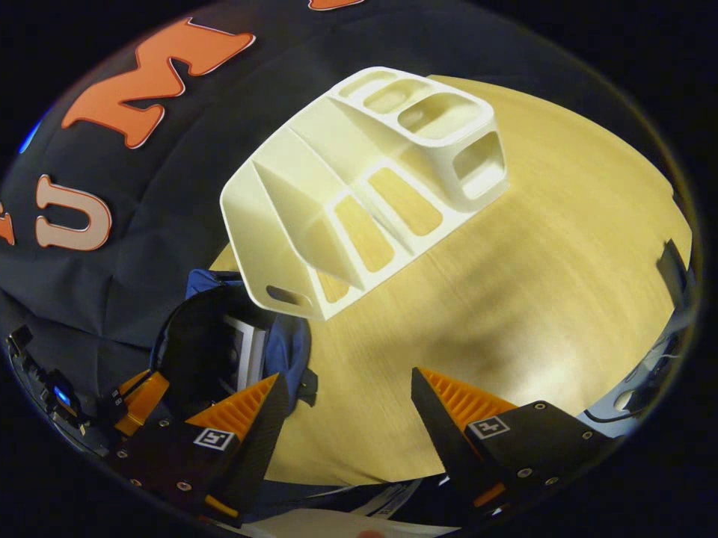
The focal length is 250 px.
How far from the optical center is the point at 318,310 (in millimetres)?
357

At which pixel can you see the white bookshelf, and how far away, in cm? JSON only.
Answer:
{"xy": [366, 187], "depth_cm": 39.5}

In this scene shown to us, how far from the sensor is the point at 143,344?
542 millimetres

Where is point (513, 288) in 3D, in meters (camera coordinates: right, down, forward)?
(0.173, 0.023, 0.225)

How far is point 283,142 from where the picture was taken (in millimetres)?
295

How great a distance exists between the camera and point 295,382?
0.312m

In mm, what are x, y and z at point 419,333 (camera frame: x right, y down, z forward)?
(74, 87, 272)

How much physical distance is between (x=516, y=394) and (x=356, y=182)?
0.431 meters

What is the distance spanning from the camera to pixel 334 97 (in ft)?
0.799

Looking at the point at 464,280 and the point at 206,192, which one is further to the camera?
the point at 206,192

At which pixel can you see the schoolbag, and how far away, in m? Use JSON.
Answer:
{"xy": [287, 350], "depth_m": 0.324}

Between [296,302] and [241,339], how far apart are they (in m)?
0.126

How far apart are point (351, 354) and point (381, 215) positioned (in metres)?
0.236

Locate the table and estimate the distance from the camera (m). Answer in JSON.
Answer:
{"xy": [530, 261], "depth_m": 0.220}

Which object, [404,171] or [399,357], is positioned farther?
[404,171]

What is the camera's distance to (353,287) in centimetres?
34.7

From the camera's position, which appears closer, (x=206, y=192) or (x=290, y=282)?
(x=290, y=282)

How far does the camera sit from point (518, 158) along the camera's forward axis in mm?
251

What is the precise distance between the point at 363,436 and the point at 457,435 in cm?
26.3

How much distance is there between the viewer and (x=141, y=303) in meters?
0.574
